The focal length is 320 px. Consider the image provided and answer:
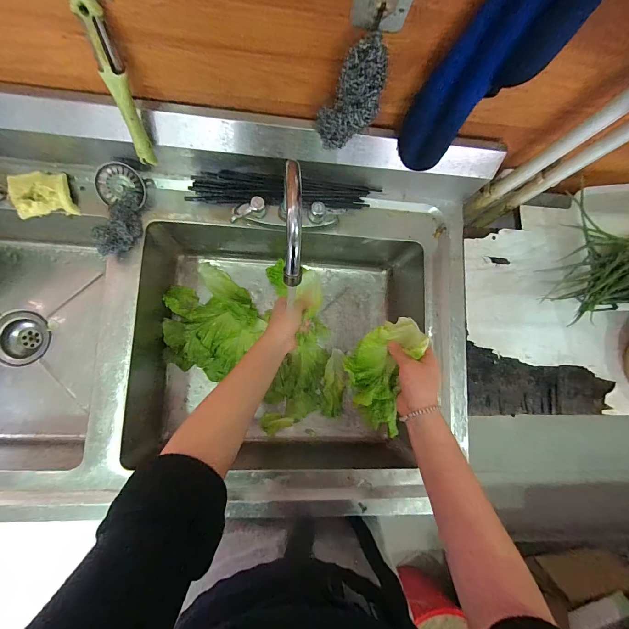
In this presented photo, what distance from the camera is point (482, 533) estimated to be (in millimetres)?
335

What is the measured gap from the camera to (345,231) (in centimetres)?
58.5

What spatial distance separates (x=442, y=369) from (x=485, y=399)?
9.3cm

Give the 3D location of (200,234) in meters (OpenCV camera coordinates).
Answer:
(-0.247, -0.172, 0.700)

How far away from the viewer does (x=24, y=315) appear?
659 mm

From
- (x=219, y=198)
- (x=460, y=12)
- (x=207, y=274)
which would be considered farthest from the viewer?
(x=207, y=274)

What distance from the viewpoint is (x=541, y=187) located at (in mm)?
560

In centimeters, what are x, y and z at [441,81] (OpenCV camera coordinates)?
(14.9, -27.3, 38.0)

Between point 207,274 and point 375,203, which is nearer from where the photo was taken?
point 375,203

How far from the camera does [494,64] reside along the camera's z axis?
0.336 meters

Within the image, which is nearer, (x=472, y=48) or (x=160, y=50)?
(x=472, y=48)

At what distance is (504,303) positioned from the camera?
58.6cm

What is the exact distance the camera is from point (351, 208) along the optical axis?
58.5 cm

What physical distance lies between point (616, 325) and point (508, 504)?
118.1 centimetres

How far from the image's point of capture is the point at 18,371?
66.0 centimetres

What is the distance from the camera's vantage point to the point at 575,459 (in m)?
1.325

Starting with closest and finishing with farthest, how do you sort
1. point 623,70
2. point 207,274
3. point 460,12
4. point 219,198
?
point 460,12
point 623,70
point 219,198
point 207,274

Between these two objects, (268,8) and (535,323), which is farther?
(535,323)

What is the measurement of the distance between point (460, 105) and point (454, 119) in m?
0.019

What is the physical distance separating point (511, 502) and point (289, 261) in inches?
63.78

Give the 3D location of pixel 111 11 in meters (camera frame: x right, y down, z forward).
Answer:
(-0.206, -0.308, 0.329)

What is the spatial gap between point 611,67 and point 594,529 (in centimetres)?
153.2

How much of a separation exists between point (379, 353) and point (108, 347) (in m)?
0.422
